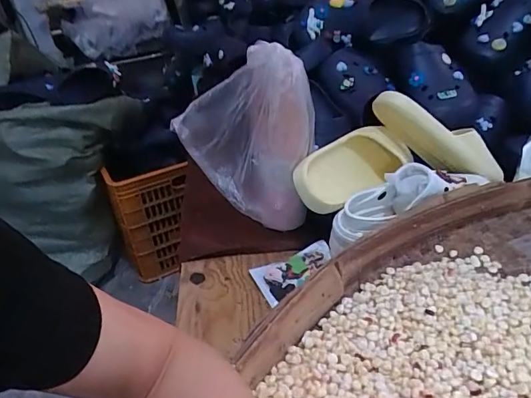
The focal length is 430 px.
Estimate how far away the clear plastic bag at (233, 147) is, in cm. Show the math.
Edges: (190, 104), (304, 222)
Actual span ≈ 22.3 cm
Span in pixels = √((304 - 190)² + (222 - 104)²) = 164 px
Distance = focal length · actual span / span in pixels = 430 · 22.3 / 164 = 58.5 cm
